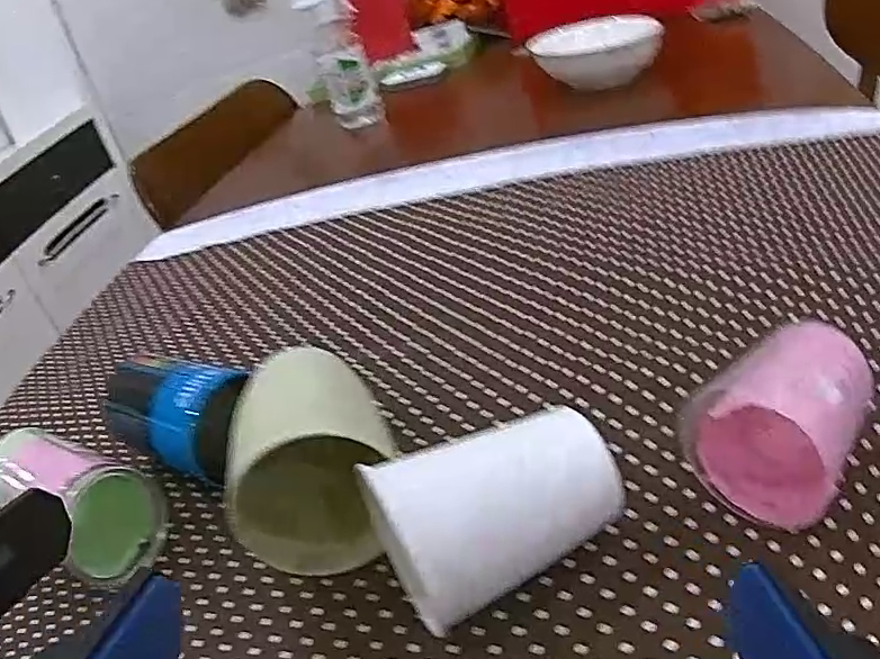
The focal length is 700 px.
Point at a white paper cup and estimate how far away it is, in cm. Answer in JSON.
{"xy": [473, 515], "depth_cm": 24.3}
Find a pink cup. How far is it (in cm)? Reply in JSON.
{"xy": [773, 429], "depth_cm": 24.9}
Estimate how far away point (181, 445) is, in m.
0.350
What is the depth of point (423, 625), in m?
0.278
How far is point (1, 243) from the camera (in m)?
1.254
